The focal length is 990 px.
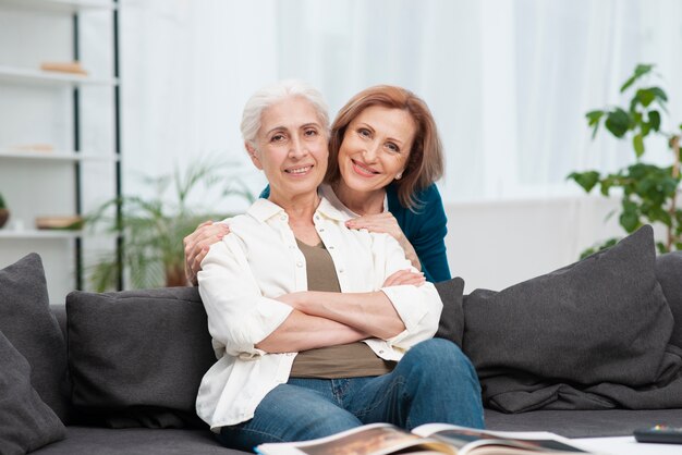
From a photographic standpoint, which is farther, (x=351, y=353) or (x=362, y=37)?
(x=362, y=37)

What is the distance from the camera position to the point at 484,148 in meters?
4.87

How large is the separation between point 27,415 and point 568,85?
3.27 meters

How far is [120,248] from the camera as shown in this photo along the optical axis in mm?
5492

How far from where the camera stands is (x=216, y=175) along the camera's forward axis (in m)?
5.66

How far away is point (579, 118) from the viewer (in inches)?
183

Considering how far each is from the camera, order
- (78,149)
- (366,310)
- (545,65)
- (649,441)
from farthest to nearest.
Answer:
(78,149)
(545,65)
(366,310)
(649,441)

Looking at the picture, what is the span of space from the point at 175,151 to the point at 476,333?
378cm

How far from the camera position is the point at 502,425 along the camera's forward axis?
2338 mm

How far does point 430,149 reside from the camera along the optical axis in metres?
2.65

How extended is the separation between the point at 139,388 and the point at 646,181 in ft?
7.26

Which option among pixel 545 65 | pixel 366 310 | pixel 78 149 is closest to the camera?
pixel 366 310

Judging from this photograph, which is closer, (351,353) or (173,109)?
(351,353)

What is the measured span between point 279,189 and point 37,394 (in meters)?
0.73

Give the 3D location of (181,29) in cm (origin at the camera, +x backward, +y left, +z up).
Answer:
(-600, 97, 120)

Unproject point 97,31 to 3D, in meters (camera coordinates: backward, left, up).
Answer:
(-5.75, 1.41, 1.14)

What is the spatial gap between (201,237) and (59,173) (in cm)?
353

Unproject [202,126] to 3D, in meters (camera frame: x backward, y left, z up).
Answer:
(-5.99, 0.84, 0.61)

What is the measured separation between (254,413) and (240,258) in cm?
39

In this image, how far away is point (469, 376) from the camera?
194 cm

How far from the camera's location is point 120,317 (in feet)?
7.81

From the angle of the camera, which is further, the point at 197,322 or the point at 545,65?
the point at 545,65

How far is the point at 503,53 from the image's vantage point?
479cm
